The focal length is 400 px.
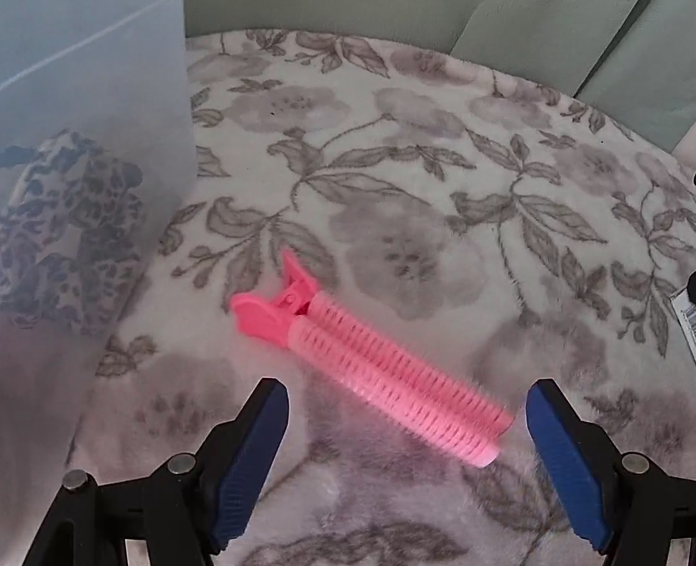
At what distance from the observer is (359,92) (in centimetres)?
23.0

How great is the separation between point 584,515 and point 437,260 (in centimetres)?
12.6

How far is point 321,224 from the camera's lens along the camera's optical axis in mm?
176

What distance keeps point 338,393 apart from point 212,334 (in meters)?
0.053

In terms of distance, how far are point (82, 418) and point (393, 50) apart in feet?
0.923

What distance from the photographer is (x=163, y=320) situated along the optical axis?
0.480ft

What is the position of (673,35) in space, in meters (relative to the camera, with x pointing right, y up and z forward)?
(0.235, 0.188, 0.175)

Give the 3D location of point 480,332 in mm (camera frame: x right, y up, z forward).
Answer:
(54, -20, 154)

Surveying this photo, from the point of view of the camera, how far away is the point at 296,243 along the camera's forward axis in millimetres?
169

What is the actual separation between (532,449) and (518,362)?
0.036 metres

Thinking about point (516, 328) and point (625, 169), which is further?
point (625, 169)

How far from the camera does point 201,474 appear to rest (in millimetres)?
73

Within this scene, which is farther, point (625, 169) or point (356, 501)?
point (625, 169)

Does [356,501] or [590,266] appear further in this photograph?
[590,266]

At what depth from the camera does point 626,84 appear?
22.4cm

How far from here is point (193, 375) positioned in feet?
0.449

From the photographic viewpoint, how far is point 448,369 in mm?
145
